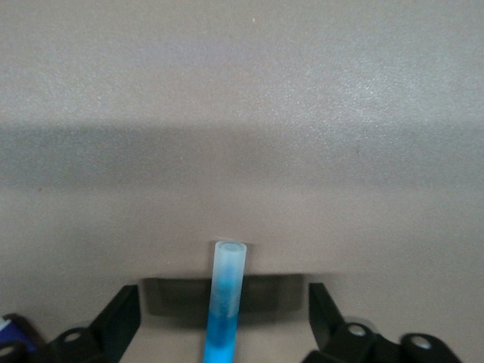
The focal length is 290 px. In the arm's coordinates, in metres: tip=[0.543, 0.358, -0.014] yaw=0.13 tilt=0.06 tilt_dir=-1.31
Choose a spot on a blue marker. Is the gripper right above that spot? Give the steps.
Blue marker: at (229, 260)
Going straight down, the gripper lands at: (224, 289)
Gap right in the image: about 0.004 m
Gap up in the image: about 0.025 m
Image right, in the arm's axes = (cos(yaw), sin(yaw)) = (cos(0.13), sin(0.13)) = (0.992, 0.130)
Image up, in the arm's axes = (-sin(yaw), cos(yaw)) = (-0.130, 0.992)
Move = gap right * image right + gap up * image up = 0.004 * (0.992, 0.130) + 0.025 * (-0.130, 0.992) = (0.001, 0.025) m
New position = tip + move = (0.543, 0.358) + (0.001, 0.025) = (0.544, 0.383) m
Distance to move = sqrt(0.001^2 + 0.025^2) = 0.025 m
Lined up (within 0.02 m)? 0.025 >= 0.02, so no
